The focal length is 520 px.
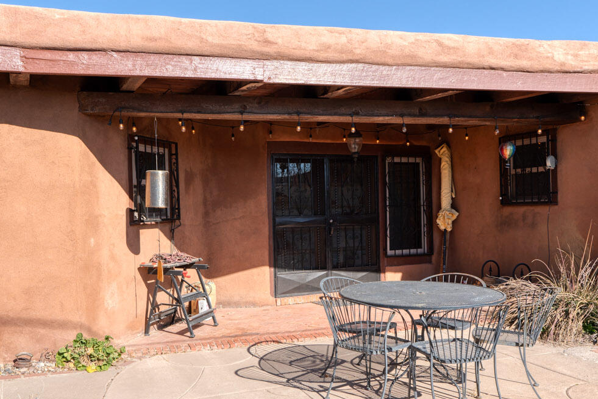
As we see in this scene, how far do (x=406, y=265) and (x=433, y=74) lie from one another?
3.68 m

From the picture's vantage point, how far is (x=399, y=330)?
5846 mm

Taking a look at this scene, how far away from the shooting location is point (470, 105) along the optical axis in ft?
22.3

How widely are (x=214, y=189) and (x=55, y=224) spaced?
2749 millimetres

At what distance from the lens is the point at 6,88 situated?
4.77m

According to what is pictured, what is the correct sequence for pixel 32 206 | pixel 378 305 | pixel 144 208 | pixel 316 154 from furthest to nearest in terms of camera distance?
1. pixel 316 154
2. pixel 144 208
3. pixel 32 206
4. pixel 378 305

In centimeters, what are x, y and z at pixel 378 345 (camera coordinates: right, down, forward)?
(58, 109, 392)

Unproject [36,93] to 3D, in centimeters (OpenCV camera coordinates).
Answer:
(-252, -102, 489)

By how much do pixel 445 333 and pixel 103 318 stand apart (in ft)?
11.7

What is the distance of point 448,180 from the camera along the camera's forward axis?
28.0ft

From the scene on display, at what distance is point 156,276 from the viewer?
19.4ft

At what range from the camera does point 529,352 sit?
5.26 meters

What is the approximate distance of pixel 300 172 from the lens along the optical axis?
311 inches

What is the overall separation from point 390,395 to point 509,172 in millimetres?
4790

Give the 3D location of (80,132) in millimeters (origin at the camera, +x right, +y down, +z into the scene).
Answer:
(-2182, -663, 5074)

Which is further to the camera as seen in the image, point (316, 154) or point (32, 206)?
point (316, 154)

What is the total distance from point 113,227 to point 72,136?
1.02 metres

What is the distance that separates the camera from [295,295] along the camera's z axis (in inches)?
305

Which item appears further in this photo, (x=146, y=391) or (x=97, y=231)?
(x=97, y=231)

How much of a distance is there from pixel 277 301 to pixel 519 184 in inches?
152

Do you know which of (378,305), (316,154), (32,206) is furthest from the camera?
(316,154)

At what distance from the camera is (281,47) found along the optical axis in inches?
207

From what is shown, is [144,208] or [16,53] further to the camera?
[144,208]
